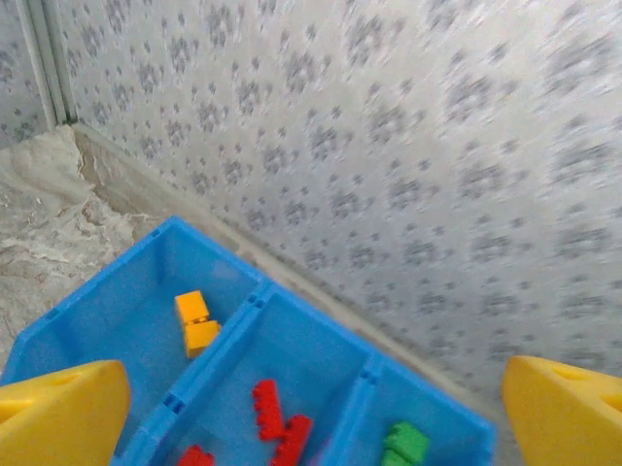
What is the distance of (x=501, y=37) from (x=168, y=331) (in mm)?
489

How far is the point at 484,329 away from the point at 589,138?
279 millimetres

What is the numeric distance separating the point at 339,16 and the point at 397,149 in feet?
0.484

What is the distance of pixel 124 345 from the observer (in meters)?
0.469

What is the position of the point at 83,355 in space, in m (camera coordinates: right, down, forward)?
(-0.273, 0.146, 0.447)

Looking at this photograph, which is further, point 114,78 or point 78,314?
point 114,78

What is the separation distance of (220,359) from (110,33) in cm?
49.2

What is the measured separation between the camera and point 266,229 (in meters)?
0.618

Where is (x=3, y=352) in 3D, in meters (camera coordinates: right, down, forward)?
(-0.351, 0.136, 0.428)

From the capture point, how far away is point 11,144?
0.667 meters

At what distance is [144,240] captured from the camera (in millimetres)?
444

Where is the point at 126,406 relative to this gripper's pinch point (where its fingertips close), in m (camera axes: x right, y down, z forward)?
(-0.048, 0.008, 0.001)

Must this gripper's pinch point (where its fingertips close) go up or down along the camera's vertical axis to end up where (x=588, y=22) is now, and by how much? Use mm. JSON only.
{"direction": "up", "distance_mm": 197}

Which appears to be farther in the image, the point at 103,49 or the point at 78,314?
the point at 103,49

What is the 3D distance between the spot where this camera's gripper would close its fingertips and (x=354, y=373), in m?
0.376

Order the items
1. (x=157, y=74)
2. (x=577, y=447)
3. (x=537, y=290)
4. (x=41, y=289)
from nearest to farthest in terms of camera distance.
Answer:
1. (x=577, y=447)
2. (x=537, y=290)
3. (x=41, y=289)
4. (x=157, y=74)

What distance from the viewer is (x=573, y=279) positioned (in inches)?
16.01

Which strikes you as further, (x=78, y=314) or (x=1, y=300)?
(x=1, y=300)

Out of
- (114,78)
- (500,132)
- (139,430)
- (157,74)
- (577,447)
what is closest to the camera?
(577,447)

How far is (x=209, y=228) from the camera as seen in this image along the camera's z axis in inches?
24.87

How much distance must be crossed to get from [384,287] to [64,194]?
509 mm

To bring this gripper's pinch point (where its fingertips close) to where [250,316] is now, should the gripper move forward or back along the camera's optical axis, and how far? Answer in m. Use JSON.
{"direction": "forward", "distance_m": 0.327}

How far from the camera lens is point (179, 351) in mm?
483

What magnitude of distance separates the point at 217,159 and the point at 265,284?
0.237 metres

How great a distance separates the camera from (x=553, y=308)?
0.438m

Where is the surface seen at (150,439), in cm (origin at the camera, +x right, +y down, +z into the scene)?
(-14.0, 17.8, 32.5)

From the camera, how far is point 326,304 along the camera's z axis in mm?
616
